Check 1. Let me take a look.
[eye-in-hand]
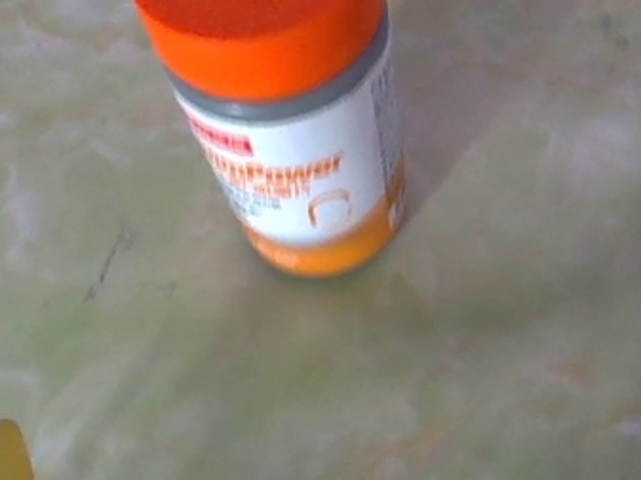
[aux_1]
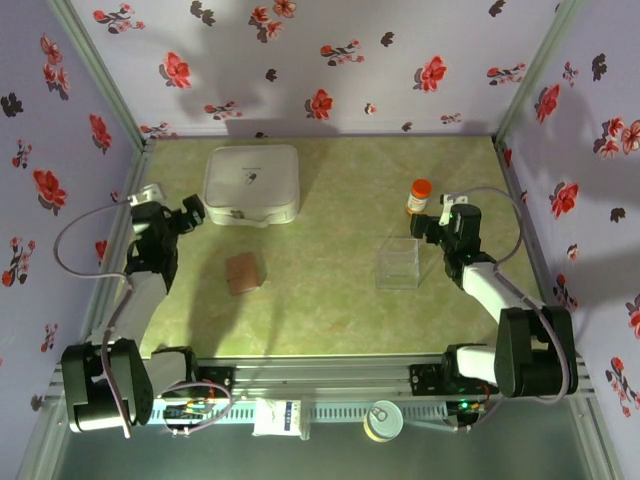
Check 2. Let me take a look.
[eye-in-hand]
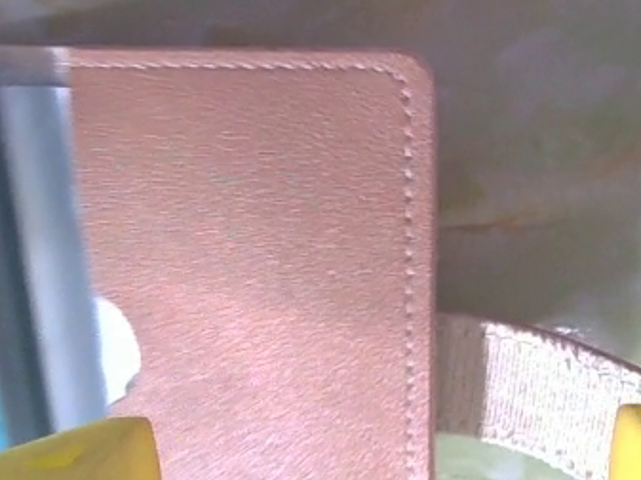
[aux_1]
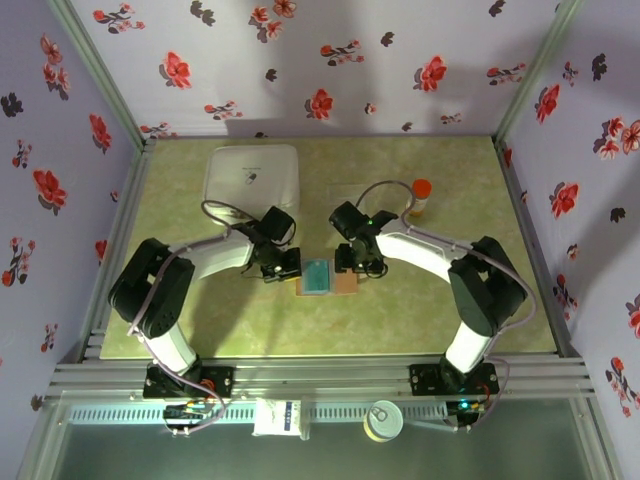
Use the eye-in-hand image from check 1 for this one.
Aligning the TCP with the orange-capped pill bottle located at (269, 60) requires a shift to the left.
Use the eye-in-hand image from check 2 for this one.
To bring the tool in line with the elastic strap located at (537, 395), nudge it right.
